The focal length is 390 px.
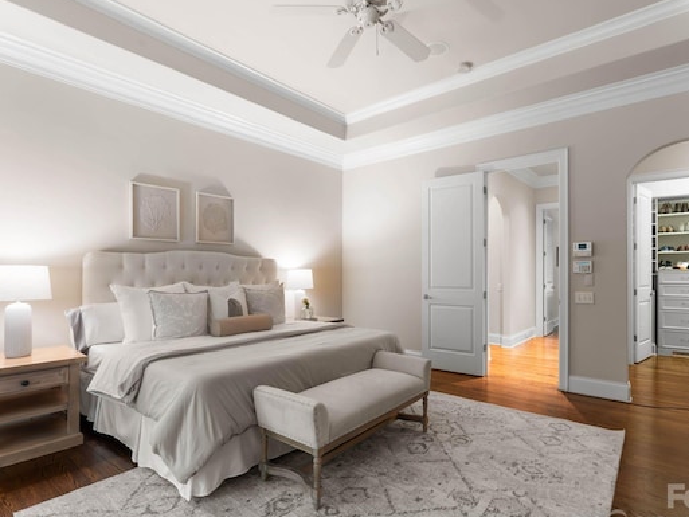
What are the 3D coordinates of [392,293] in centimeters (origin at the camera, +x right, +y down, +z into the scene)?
(67, 47, 527)

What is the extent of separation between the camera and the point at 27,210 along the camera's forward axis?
3240 millimetres

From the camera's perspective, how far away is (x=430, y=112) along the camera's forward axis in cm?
422

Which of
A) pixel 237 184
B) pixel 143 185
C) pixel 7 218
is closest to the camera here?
pixel 7 218

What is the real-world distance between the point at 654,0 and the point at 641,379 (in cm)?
366

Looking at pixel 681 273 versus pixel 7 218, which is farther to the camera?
pixel 681 273

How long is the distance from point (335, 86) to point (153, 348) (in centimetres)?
301

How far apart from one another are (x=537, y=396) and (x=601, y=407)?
530mm

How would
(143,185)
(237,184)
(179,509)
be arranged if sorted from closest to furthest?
(179,509), (143,185), (237,184)

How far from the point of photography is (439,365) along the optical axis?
4707mm

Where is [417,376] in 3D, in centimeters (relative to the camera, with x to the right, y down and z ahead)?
(55, 88, 290)

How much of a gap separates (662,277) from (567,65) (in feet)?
12.2

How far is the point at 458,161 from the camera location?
15.2 feet

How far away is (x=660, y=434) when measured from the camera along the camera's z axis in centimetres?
272

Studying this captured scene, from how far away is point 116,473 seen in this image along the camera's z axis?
250cm

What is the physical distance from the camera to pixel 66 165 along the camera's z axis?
3420 mm

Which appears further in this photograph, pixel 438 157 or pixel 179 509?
pixel 438 157

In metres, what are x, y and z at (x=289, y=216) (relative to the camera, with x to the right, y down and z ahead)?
(-0.69, -0.53, 5.15)

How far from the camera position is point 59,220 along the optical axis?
3393 millimetres

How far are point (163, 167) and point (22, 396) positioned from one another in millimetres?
2195

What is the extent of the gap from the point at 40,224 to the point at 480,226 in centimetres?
406

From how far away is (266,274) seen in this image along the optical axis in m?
4.76

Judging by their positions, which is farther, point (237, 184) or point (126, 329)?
point (237, 184)
